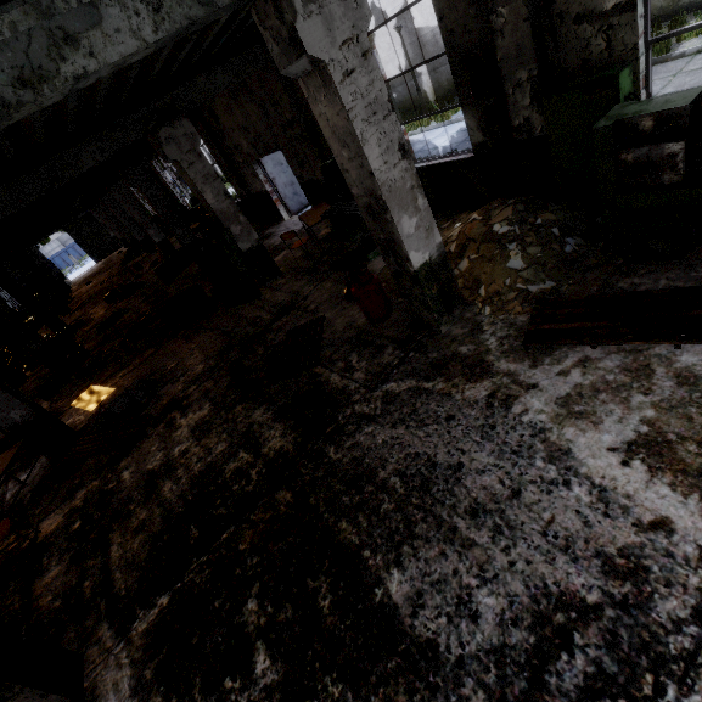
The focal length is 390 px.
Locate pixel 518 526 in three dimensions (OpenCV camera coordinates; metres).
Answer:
(1.33, 1.40, 3.04)

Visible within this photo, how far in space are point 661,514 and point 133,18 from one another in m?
5.07

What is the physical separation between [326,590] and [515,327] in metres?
3.53

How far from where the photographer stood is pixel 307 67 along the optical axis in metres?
3.70

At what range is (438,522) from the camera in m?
3.37

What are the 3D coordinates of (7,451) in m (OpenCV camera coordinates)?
(-6.55, 1.94, 7.44)

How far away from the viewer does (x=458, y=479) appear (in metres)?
3.58

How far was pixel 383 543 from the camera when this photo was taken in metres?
3.46

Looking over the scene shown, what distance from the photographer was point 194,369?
8332 mm

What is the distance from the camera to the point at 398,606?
3.01 meters

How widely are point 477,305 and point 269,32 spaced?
381 cm

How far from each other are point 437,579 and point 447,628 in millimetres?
334

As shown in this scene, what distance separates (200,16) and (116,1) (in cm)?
60

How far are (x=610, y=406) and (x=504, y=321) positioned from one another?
5.74ft

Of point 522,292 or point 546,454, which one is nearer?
point 546,454

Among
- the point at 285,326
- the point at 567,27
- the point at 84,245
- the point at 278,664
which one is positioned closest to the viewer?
the point at 278,664

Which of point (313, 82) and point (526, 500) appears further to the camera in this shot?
point (313, 82)

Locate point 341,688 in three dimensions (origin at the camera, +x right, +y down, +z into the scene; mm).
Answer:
(-70, 2465, 2781)

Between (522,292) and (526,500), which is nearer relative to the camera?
(526,500)

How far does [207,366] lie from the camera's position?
26.6ft

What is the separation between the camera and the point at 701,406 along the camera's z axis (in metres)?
3.08

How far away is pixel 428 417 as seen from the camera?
4303 millimetres

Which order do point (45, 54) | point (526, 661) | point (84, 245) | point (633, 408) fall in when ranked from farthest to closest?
point (84, 245)
point (633, 408)
point (45, 54)
point (526, 661)
